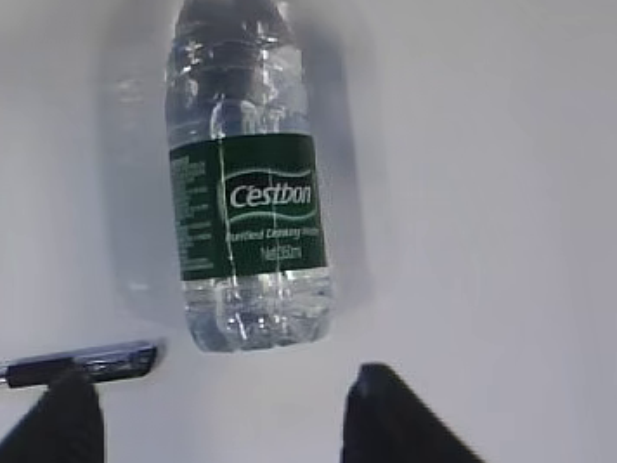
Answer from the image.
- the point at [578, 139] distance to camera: 14.8 in.
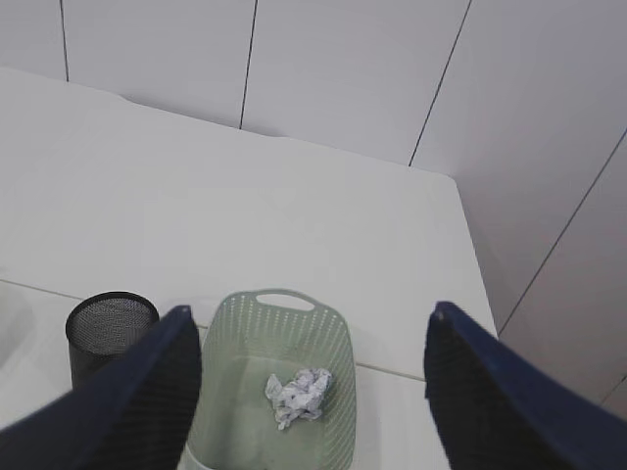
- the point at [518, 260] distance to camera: 47.9 in.
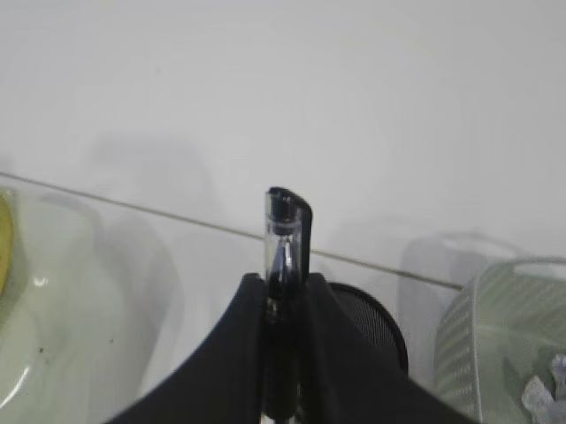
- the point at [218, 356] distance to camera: 3.1 in.
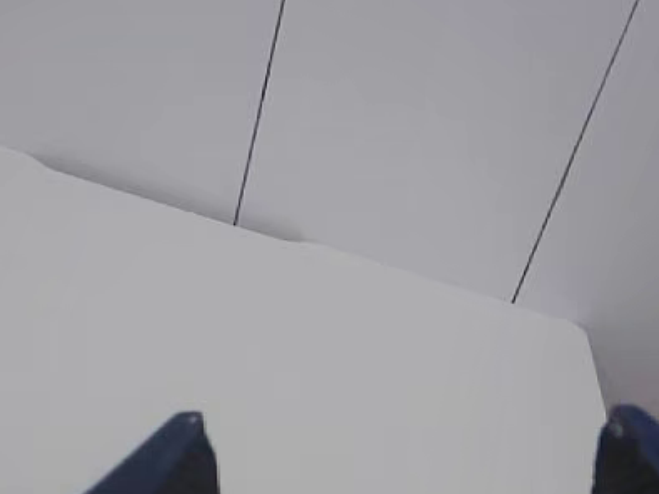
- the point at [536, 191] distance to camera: 40.3 in.
